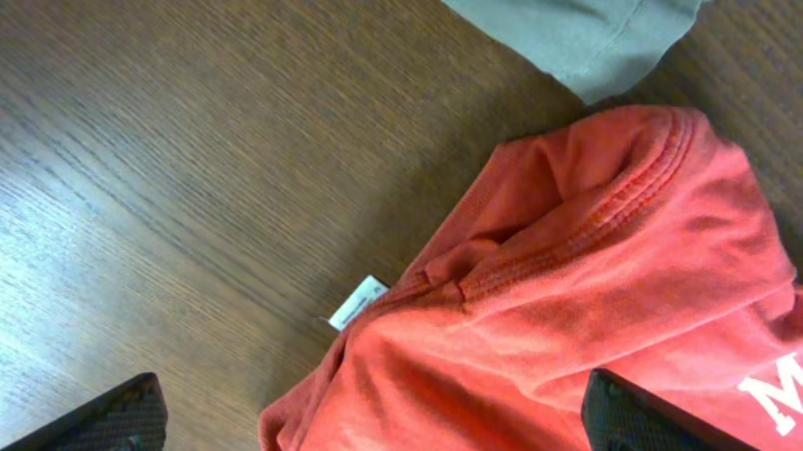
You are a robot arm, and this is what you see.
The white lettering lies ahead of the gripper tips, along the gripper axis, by 7.1cm.
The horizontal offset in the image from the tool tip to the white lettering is 17.2cm right.
